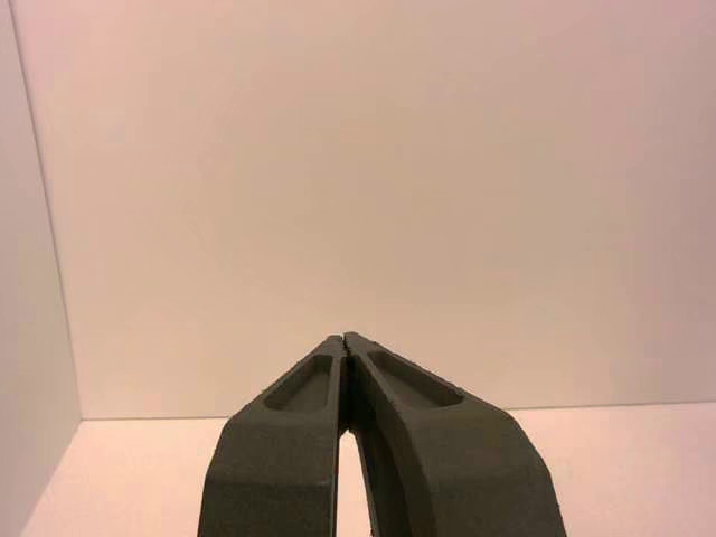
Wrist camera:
1. Using depth, how far is the spot at pixel (556, 402) from the spot at pixel (318, 324)?
37.9 cm
2. I'd like to know which is nearer the camera: the spot at pixel (318, 324) or the spot at pixel (556, 402).
It's the spot at pixel (318, 324).
3. Distance of the spot at pixel (582, 263) from the lens?
Maybe 65.2 cm.
4. Checking: how far is the spot at pixel (417, 138) from my camera right now?
It's roughly 55.6 cm from the lens.
5. What depth does the camera see the spot at pixel (705, 410) at?
Roughly 77.2 cm.
